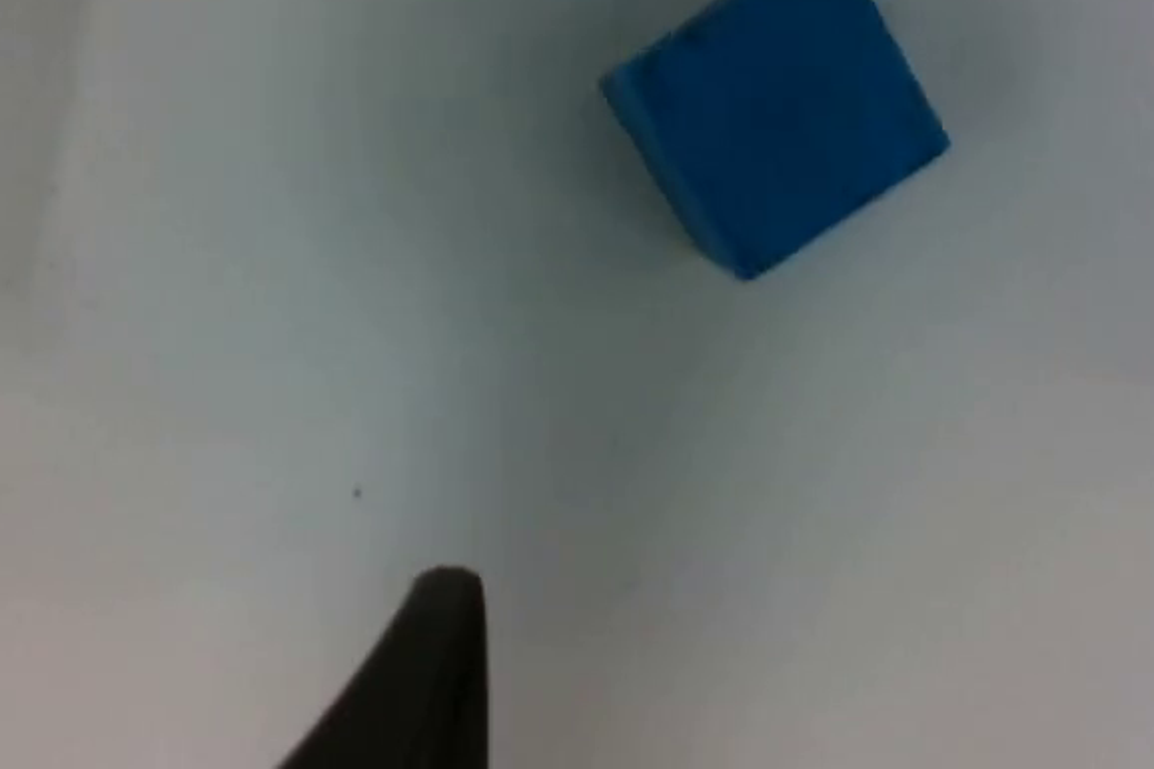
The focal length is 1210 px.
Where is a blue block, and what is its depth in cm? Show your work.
Position in the image: (779, 102)
Edge pixels: (710, 7), (848, 215)
Size in the image = √((848 - 710)² + (215 - 7)²) = 250 px
Real size ≈ 4.9 cm
Distance = focal length × real size / size in the image = 1210 × 4.9 / 250 = 23.7 cm
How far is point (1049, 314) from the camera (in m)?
0.298
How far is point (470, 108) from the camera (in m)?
0.281
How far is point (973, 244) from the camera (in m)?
0.294
